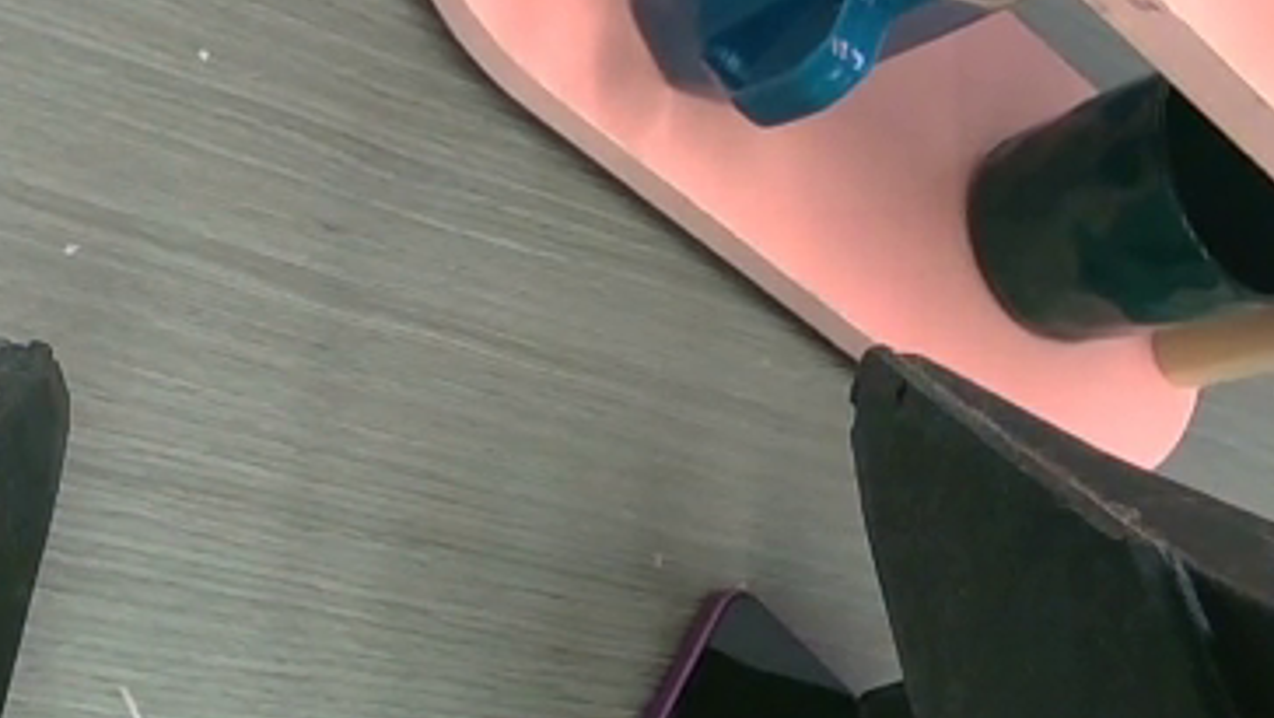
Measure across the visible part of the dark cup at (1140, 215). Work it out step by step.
Actual span ≈ 7.9 cm
Edges: (1114, 93), (1163, 322)
Span in the image = √((1163 - 1114)² + (322 - 93)²) = 234 px
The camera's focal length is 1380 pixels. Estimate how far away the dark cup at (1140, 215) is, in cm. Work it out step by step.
Distance = focal length × actual span / span in the image = 1380 × 7.9 / 234 = 46.6 cm
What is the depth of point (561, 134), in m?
0.442
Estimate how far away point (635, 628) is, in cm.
41.8
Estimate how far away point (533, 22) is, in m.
0.432
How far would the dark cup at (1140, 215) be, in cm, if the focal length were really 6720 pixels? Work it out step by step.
Distance = focal length × actual span / span in the image = 6720 × 7.9 / 234 = 226.9 cm
